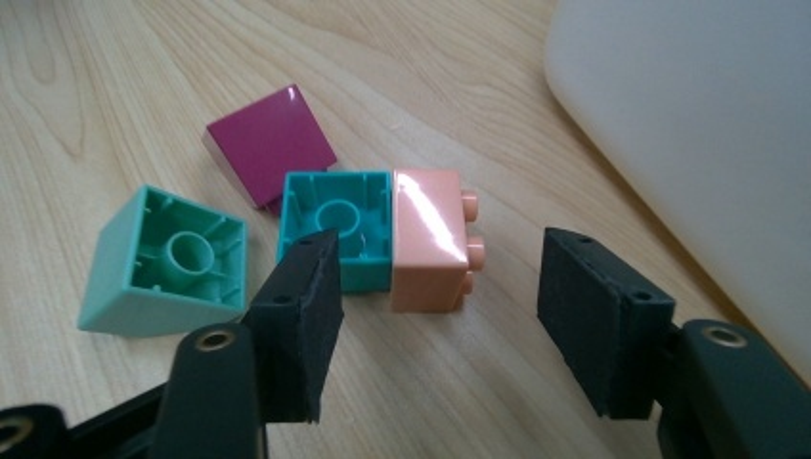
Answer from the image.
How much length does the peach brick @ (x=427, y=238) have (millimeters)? 42 millimetres
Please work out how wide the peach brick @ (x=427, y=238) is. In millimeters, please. 24 millimetres
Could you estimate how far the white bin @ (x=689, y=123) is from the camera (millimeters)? 117 millimetres
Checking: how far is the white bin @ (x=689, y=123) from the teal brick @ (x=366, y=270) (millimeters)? 100 millimetres
